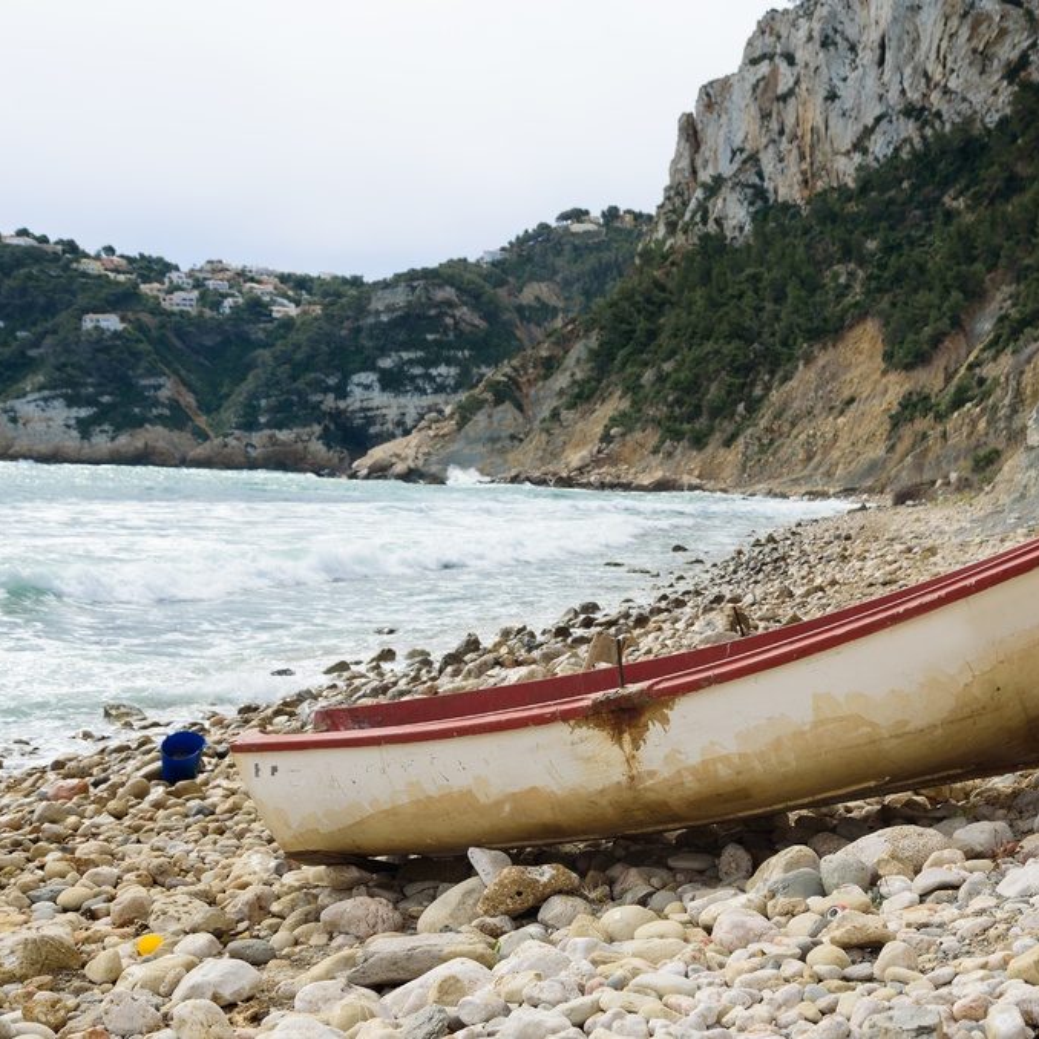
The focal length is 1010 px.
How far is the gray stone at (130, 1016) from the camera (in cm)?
345.1
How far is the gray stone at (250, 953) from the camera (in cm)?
405.5
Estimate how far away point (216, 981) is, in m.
3.631
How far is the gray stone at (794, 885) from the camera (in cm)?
359.4
